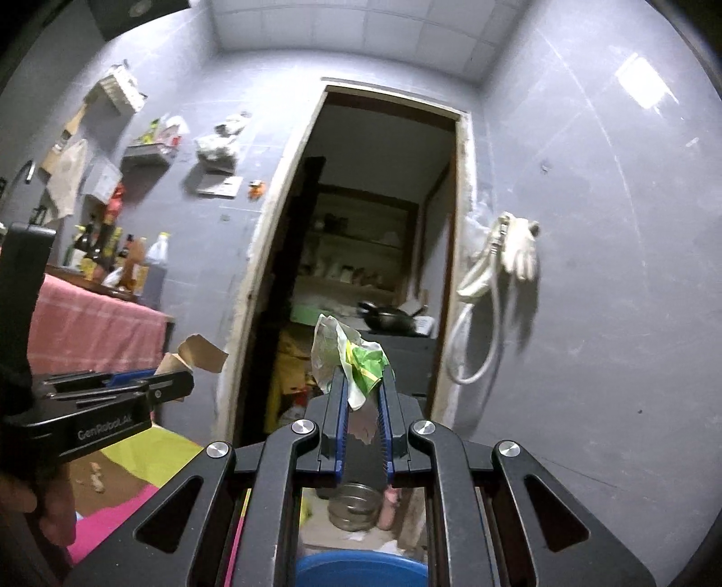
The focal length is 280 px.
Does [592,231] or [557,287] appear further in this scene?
[557,287]

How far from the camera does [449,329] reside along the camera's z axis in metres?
0.911

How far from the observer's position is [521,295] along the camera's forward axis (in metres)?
0.735

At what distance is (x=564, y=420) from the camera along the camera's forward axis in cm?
44.4

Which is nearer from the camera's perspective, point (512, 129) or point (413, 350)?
point (512, 129)

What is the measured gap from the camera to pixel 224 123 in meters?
0.827

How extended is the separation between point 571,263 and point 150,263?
3.788ft

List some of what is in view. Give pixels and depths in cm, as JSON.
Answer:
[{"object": "crumpled green-and-white wrapper", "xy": [357, 359], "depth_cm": 11.9}, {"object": "metal can", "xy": [354, 504], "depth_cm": 90.9}]

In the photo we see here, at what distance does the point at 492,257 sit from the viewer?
2.510ft

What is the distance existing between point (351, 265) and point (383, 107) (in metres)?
1.291

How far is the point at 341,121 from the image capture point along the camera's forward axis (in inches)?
56.79

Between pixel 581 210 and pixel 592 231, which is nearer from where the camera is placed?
pixel 592 231

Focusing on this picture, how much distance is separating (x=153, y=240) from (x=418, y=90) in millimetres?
1381

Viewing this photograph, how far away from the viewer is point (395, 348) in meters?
1.231

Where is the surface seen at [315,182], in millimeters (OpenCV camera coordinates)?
(-292, -818, 1778)

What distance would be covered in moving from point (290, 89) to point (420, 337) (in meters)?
1.344

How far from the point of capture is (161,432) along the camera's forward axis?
0.399 metres

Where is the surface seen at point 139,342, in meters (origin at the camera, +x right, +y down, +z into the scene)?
(-0.593, 0.111, 0.573)
